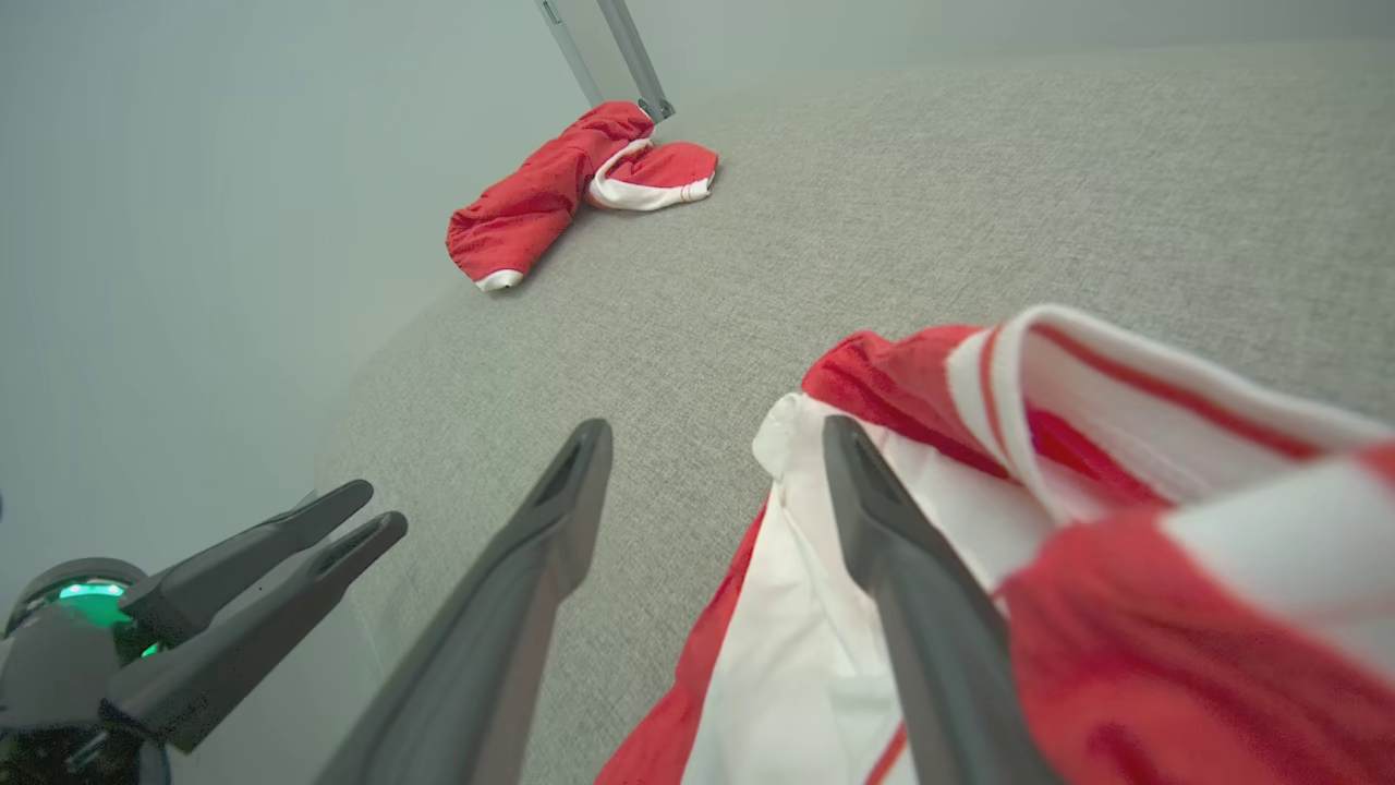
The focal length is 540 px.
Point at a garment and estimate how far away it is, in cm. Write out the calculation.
Position in the image: (603, 161)
Edge pixels: (447, 246), (671, 143)
Apparent size = √((671 - 447)² + (246 - 143)²) = 247 px
Physical size ≈ 17.0 cm
Distance from the camera = focal length · physical size / apparent size = 540 · 17.0 / 247 = 37.2 cm
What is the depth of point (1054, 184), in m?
0.197
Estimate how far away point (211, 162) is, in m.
0.566
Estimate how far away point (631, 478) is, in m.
0.194
